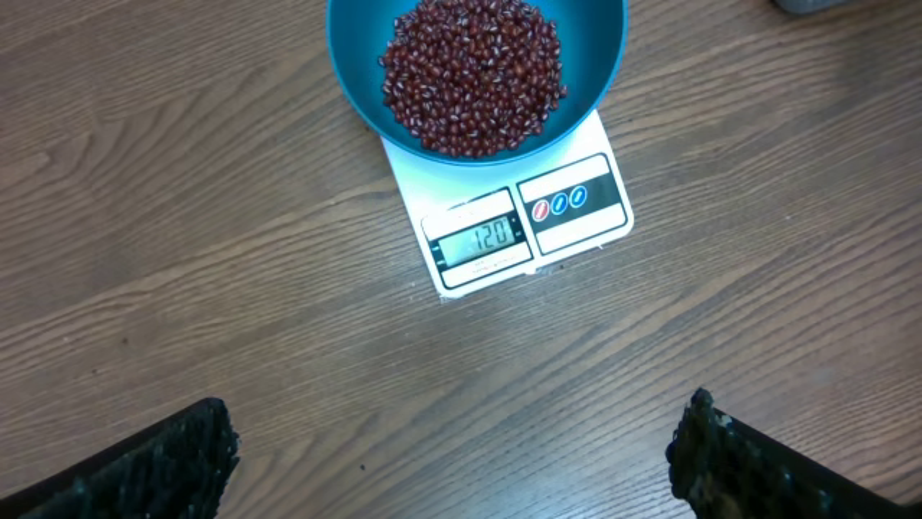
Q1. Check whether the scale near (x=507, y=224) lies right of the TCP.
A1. yep

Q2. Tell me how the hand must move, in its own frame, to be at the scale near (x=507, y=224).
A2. right: 3.3 cm, then down: 5.3 cm, then forward: 24.4 cm

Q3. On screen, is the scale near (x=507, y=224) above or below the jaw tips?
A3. above

